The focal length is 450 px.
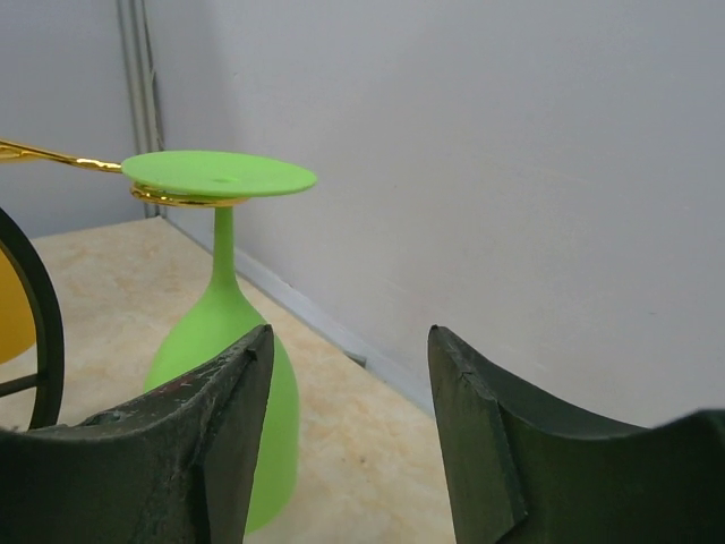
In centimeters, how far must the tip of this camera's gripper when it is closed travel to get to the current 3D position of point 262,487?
11.1

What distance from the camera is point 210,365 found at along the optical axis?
0.108m

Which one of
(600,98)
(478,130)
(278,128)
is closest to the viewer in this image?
(600,98)

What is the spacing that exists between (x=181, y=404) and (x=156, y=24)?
784mm

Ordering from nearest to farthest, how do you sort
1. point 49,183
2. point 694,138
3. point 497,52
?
point 694,138, point 497,52, point 49,183

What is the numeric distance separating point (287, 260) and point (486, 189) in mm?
315

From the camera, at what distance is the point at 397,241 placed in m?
0.438

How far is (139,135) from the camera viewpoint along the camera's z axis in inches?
29.80

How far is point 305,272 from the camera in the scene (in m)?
0.567

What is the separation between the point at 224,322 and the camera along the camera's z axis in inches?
7.63

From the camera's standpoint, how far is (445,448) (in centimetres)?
12.4

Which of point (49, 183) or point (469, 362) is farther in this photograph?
point (49, 183)

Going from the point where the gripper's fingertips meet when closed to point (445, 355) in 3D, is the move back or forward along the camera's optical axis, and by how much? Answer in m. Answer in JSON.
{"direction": "back", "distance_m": 0.026}

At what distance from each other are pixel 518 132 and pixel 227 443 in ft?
0.985

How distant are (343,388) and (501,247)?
203mm

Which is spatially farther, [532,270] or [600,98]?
[532,270]

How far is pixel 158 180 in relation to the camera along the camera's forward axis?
0.494 ft

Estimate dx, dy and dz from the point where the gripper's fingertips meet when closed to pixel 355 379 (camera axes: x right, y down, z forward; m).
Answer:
(-0.004, 0.085, 0.301)

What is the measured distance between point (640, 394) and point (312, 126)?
15.52 inches

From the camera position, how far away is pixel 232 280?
7.77 inches

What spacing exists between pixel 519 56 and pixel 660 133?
0.107 metres

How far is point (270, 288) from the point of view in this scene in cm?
60.1

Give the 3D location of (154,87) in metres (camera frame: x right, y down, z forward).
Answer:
(-0.348, -0.314, 0.736)

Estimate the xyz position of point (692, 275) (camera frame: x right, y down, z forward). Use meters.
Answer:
(0.198, 0.000, 0.264)

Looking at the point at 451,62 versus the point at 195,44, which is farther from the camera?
the point at 195,44

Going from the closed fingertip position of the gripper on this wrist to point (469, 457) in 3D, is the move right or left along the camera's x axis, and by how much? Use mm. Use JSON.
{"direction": "right", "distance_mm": 28}

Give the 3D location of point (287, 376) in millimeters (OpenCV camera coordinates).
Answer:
(-36, 49, 215)
